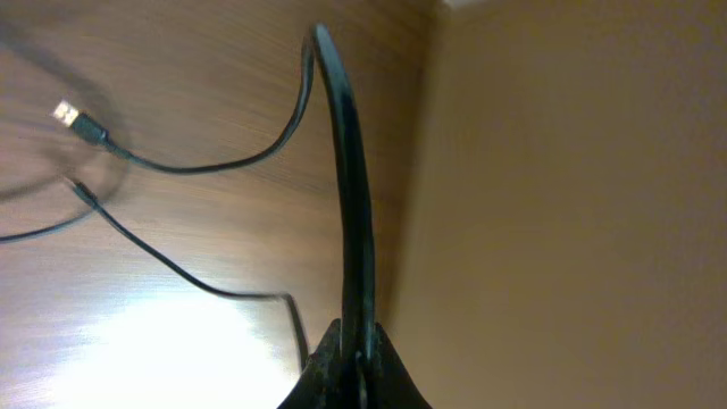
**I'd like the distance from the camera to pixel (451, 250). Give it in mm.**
~643 mm

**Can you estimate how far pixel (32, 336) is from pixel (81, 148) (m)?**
~0.181 m

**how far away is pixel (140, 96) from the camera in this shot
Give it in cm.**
~38.2 cm

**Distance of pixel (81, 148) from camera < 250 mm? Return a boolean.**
false

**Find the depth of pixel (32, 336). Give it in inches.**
~13.4 in

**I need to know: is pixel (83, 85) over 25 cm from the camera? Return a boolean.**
true

